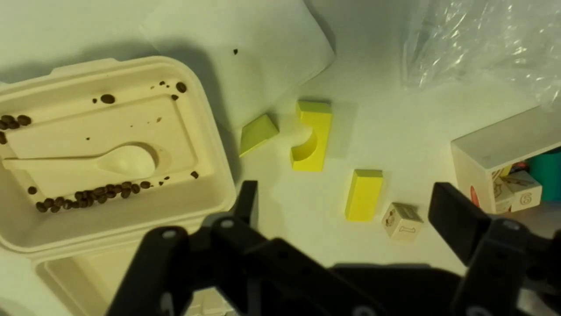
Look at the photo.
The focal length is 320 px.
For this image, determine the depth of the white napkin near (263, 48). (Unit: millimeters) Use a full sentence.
From where the picture was taken, the white napkin near (263, 48) is about 283 millimeters away.
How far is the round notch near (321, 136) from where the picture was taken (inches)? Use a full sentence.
Measured from the camera, the round notch near (321, 136) is 11.8 inches away.
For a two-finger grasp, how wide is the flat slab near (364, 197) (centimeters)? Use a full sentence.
To fit around the flat slab near (364, 197), the fingers should spread 3.5 centimeters.
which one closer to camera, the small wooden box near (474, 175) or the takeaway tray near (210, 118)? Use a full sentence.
Depth-wise, of the small wooden box near (474, 175) and the takeaway tray near (210, 118), the nearer is the takeaway tray.
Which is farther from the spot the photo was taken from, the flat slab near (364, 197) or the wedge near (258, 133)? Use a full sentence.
From the camera's viewpoint, the farther of the flat slab near (364, 197) and the wedge near (258, 133) is the flat slab.
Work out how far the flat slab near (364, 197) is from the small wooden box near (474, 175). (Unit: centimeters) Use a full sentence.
The 3D distance between the flat slab near (364, 197) and the small wooden box near (474, 175) comes to 10.9 centimeters.
